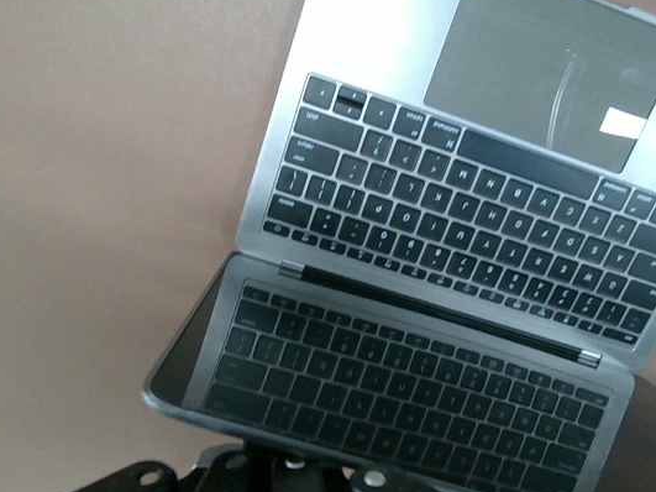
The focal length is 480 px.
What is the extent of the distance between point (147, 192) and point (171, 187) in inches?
0.61

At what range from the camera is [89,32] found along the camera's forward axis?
27.2 cm

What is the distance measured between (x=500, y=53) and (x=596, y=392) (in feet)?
0.72

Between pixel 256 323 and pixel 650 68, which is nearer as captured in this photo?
pixel 256 323

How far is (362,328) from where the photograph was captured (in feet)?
0.94

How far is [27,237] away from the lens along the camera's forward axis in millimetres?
303

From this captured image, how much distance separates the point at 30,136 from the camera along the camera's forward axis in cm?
28.6

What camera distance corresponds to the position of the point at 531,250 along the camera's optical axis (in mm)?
318

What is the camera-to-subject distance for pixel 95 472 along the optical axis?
13.96 inches

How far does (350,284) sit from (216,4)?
18.9 cm

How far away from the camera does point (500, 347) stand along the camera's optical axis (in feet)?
1.06

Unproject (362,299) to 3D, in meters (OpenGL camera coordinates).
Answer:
(0.022, -0.035, -0.316)

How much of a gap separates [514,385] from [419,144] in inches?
6.12

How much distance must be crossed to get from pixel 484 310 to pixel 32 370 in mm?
319

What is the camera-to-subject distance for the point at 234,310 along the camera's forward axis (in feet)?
0.83

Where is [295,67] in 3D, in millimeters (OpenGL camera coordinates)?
(-19, 104, -279)

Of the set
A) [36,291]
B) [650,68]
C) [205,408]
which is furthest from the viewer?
[36,291]

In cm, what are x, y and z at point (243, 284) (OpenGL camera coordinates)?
(-4.9, -2.3, -28.0)

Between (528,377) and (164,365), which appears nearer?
(164,365)

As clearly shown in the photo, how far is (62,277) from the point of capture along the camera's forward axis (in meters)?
0.31

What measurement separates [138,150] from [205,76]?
0.203 ft

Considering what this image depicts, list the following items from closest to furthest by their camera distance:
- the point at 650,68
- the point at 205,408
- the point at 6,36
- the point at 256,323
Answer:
the point at 205,408, the point at 256,323, the point at 6,36, the point at 650,68
